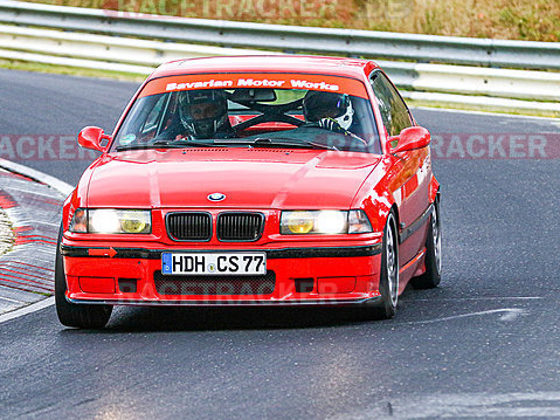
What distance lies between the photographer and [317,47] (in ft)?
149

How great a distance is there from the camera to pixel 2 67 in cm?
5018

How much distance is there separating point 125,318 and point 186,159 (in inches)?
43.2

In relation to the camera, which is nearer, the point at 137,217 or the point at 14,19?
the point at 137,217

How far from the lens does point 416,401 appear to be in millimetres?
12682

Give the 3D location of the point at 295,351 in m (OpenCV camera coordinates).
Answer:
(0.08, 0.74, 15.05)

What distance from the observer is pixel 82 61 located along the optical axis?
1950 inches

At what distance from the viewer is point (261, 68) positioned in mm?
19021

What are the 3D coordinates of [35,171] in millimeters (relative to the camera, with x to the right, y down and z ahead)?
(-2536, -400, 29864)

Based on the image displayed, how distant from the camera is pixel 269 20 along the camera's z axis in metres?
53.9

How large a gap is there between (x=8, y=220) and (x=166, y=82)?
5334mm

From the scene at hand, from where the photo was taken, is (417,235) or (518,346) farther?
(417,235)

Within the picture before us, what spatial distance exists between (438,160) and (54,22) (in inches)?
772

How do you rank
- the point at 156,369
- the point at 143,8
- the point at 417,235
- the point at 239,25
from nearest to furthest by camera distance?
1. the point at 156,369
2. the point at 417,235
3. the point at 239,25
4. the point at 143,8

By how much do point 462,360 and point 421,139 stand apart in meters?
3.76

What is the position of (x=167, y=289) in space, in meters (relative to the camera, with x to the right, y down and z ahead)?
(-0.62, 0.44, 15.94)

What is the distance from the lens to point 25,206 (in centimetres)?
2561

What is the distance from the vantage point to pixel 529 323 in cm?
1630

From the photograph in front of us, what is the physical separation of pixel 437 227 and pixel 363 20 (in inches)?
1275

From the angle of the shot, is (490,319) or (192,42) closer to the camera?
(490,319)

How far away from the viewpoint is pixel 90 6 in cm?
5939

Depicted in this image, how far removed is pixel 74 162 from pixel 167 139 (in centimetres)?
1282

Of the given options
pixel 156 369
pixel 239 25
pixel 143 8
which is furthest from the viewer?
pixel 143 8
